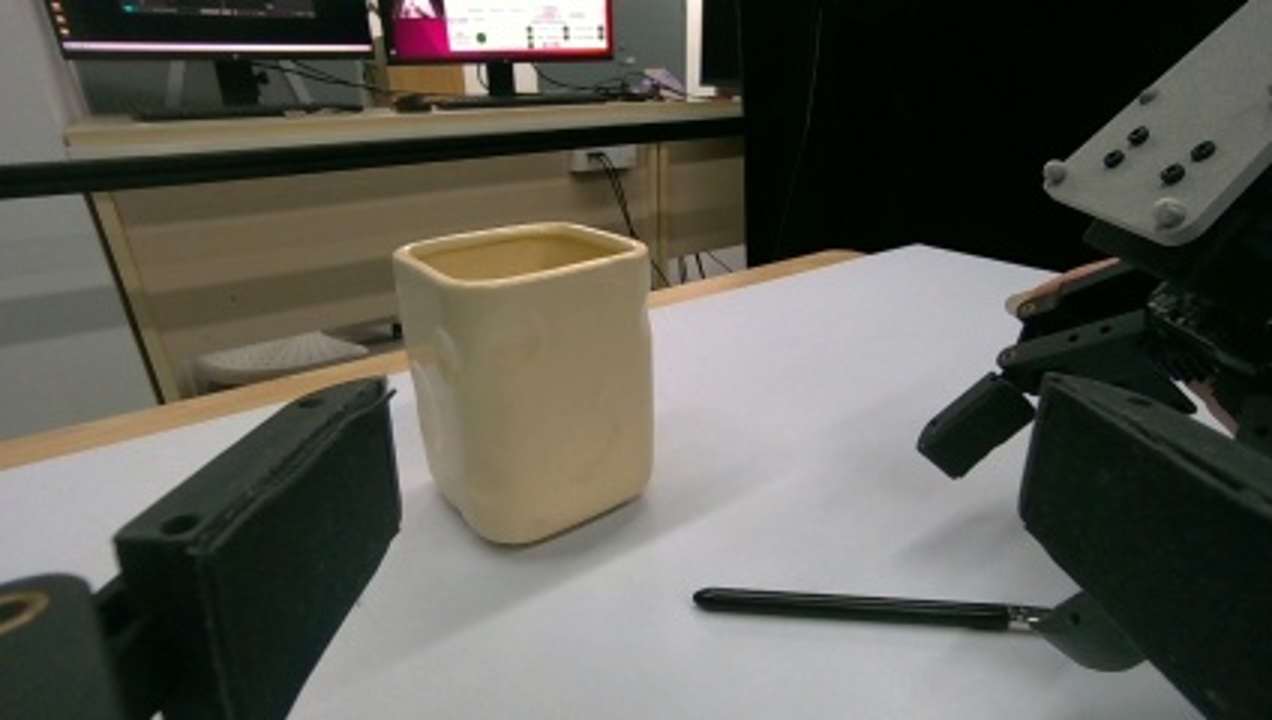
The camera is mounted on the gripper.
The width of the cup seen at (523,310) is 94 millimeters.
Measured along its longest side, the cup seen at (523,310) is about 133 millimeters.
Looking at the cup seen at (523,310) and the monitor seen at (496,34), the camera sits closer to the cup.
